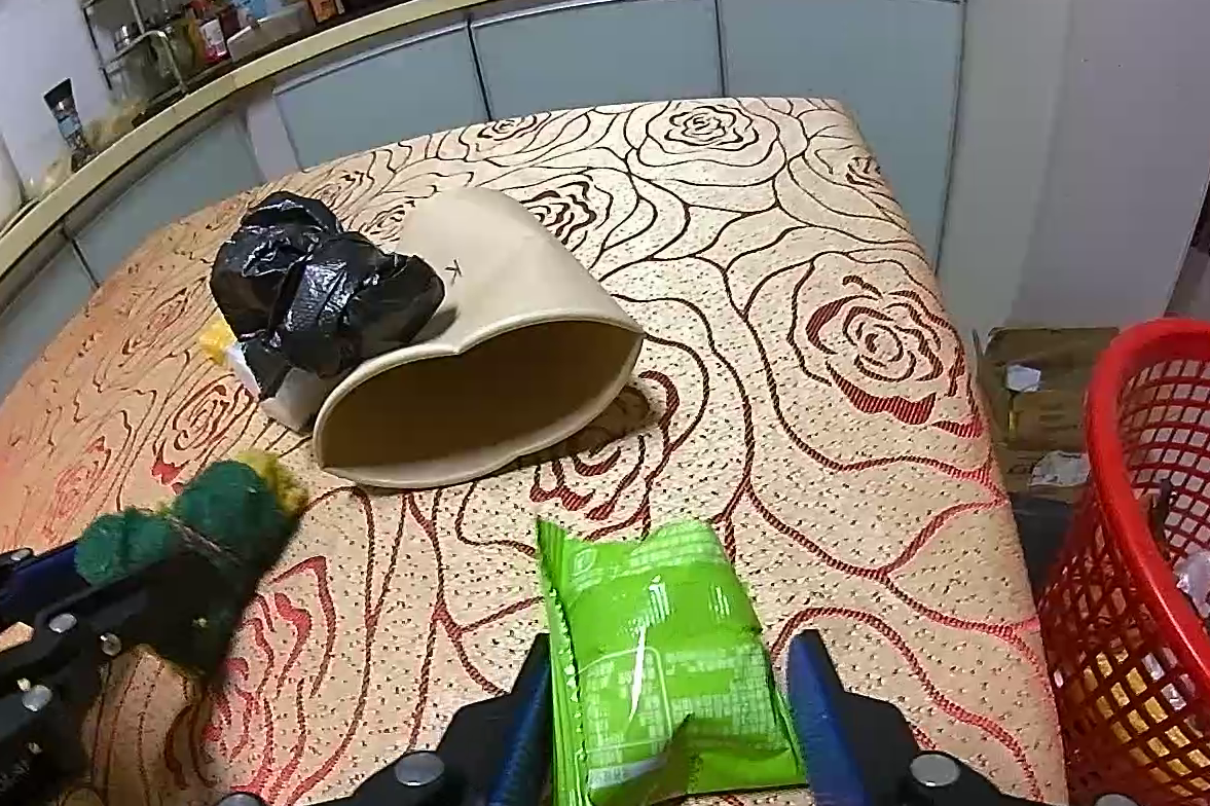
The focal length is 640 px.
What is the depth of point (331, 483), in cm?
17.3
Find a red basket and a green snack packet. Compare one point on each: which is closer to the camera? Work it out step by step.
Red basket: at (1131, 654), depth ≈ 15.0 cm
Green snack packet: at (668, 700), depth ≈ 9.6 cm
Comparison: 9.6 < 15.0
Closer: green snack packet
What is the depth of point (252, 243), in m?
0.149
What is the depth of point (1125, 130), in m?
0.558
